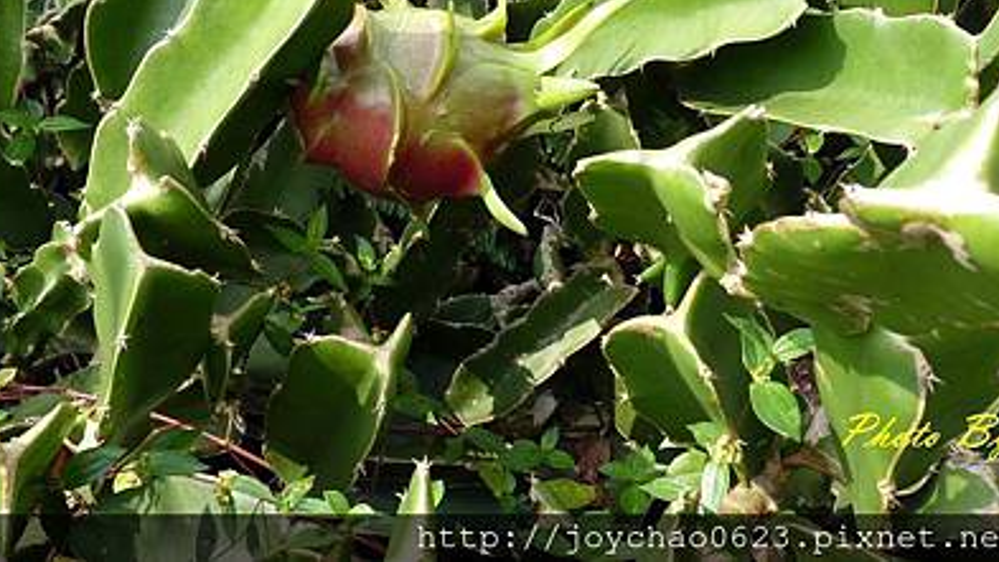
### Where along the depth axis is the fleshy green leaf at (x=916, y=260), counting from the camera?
81.3 cm

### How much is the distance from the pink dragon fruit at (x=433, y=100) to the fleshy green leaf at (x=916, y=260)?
28.8 cm

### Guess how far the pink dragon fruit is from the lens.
103.0 cm

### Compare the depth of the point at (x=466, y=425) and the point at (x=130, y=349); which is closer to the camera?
the point at (x=130, y=349)

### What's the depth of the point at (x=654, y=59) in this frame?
109.8 cm

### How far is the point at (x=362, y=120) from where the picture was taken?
103.4 cm

